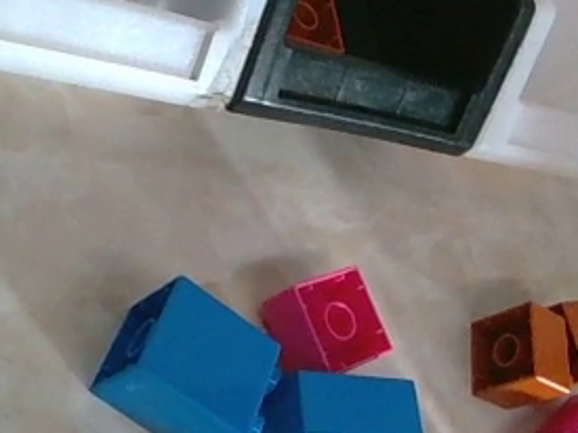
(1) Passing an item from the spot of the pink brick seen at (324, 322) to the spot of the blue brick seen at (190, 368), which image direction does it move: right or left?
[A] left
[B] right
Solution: A
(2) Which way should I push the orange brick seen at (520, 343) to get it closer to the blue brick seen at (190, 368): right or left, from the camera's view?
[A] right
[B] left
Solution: B
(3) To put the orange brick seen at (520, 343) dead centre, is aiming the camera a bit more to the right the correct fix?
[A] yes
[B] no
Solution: A
